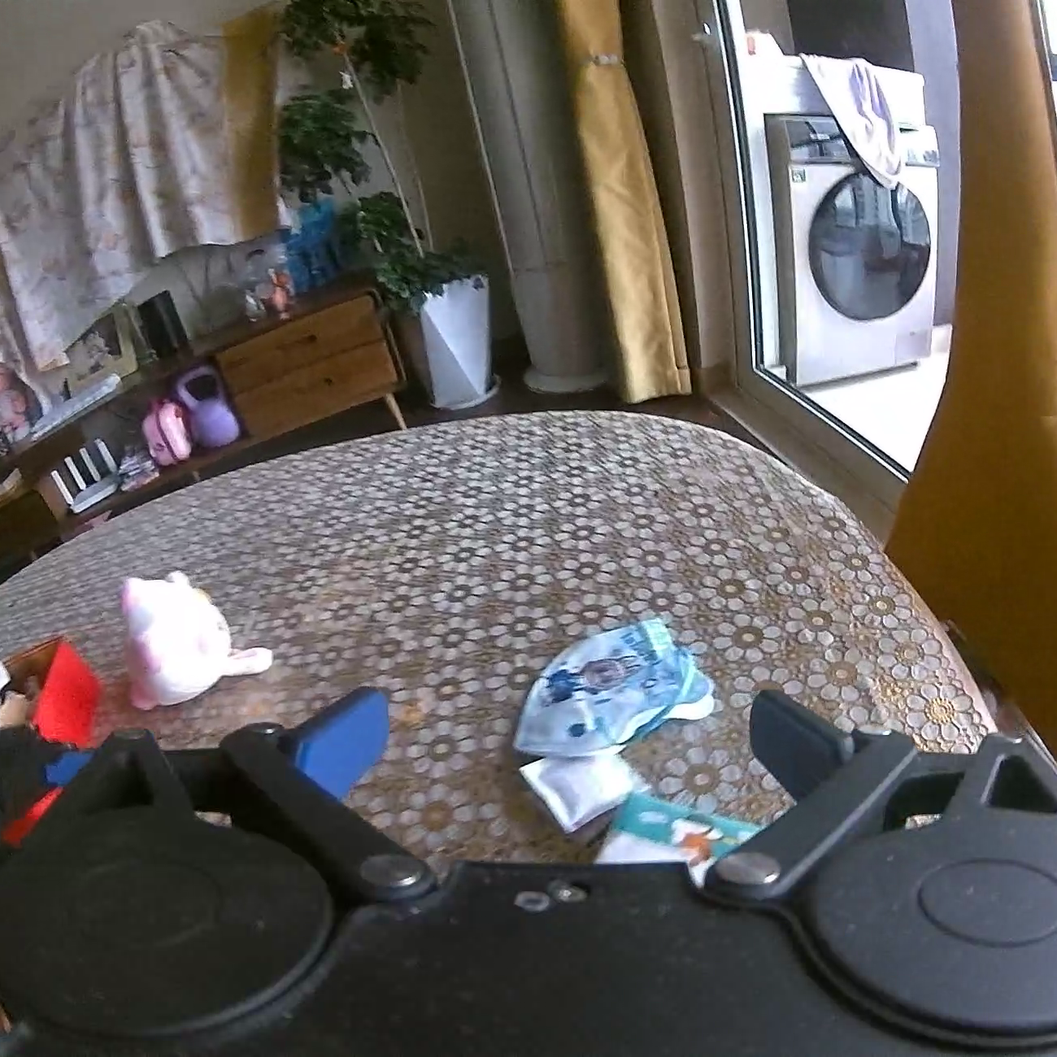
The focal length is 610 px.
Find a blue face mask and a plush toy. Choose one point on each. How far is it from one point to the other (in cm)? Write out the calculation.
Blue face mask: at (618, 684), depth ≈ 34.8 cm
Plush toy: at (180, 651), depth ≈ 35.8 cm
Difference in the image plane ≈ 30.3 cm
Depth difference = 35.8 - 34.8 = 1.0 cm
Distance = √(difference in the image plane² + depth difference²) = √(30.3² + 1.0²) = 30.3 cm
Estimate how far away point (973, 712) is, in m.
0.286
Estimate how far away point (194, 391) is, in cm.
156.5
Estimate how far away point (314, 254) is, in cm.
162.1
